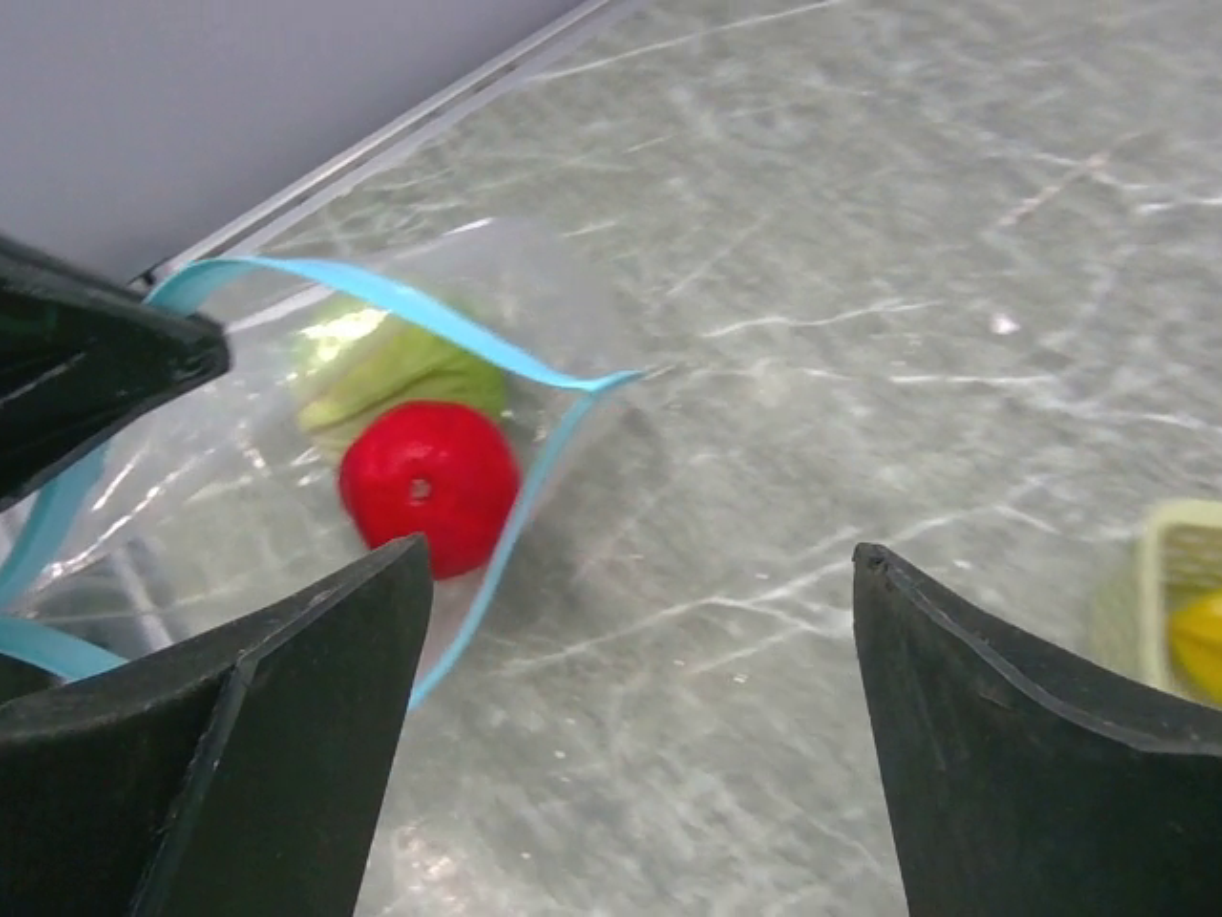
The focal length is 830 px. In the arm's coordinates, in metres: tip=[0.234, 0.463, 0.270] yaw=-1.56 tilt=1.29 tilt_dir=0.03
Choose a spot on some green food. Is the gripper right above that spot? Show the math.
Green food: at (407, 367)
Spot straight below the gripper: (711, 719)
Offset right in the picture ~ -0.117 m
Offset up in the picture ~ 0.129 m
Picture right, in the arm's axes = (cos(yaw), sin(yaw)) = (cos(-1.56), sin(-1.56)) = (0.011, -1.000)
Picture up, in the arm's axes = (-sin(yaw), cos(yaw)) = (1.000, 0.011)
Move = offset right * picture right + offset up * picture up = -0.117 * (0.011, -1.000) + 0.129 * (1.000, 0.011) = (0.128, 0.118) m
New position = tip + move = (0.234, 0.463) + (0.128, 0.118) = (0.362, 0.581) m
Distance to move = sqrt(0.128**2 + 0.118**2) = 0.174 m
Lined up (within 0.02 m)? 0.174 >= 0.02, so no
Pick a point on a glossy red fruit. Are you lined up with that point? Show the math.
Glossy red fruit: at (430, 476)
Spot straight below the gripper: (711, 719)
Offset right in the picture ~ -0.097 m
Offset up in the picture ~ 0.076 m
Picture right, in the arm's axes = (cos(yaw), sin(yaw)) = (cos(-1.56), sin(-1.56)) = (0.011, -1.000)
Picture up, in the arm's axes = (-sin(yaw), cos(yaw)) = (1.000, 0.011)
Move = offset right * picture right + offset up * picture up = -0.097 * (0.011, -1.000) + 0.076 * (1.000, 0.011) = (0.075, 0.098) m
New position = tip + move = (0.234, 0.463) + (0.075, 0.098) = (0.309, 0.561) m
Distance to move = sqrt(0.075**2 + 0.098**2) = 0.123 m
Lined up (within 0.02 m)? 0.123 >= 0.02, so no
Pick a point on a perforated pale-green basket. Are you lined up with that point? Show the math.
Perforated pale-green basket: at (1211, 545)
Spot straight below the gripper: (711, 719)
Offset right in the picture ~ 0.202 m
Offset up in the picture ~ 0.055 m
Picture right, in the arm's axes = (cos(yaw), sin(yaw)) = (cos(-1.56), sin(-1.56)) = (0.011, -1.000)
Picture up, in the arm's axes = (-sin(yaw), cos(yaw)) = (1.000, 0.011)
Move = offset right * picture right + offset up * picture up = 0.202 * (0.011, -1.000) + 0.055 * (1.000, 0.011) = (0.057, -0.201) m
New position = tip + move = (0.234, 0.463) + (0.057, -0.201) = (0.291, 0.262) m
Distance to move = sqrt(0.057**2 + (-0.201)**2) = 0.209 m
Lined up (within 0.02 m)? 0.209 >= 0.02, so no
